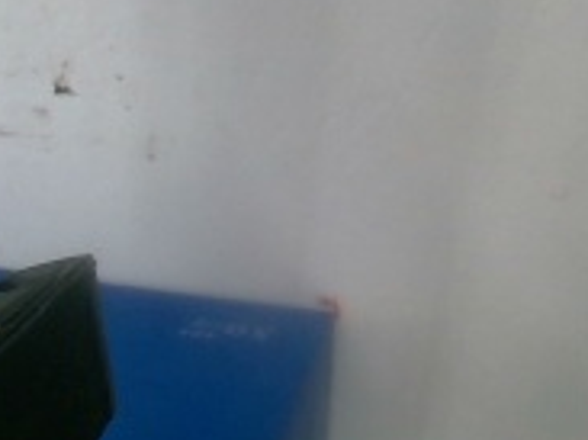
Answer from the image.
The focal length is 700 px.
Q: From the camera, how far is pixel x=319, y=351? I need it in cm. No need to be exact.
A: Around 26 centimeters.
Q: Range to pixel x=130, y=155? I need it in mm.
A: Its depth is about 289 millimeters.
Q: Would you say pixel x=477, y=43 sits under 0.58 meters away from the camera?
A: yes
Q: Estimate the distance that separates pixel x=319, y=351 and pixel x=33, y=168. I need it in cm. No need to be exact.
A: About 14 centimeters.
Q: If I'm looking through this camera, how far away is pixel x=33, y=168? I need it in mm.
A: Approximately 299 millimeters.
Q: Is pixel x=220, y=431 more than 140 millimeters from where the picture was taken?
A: yes
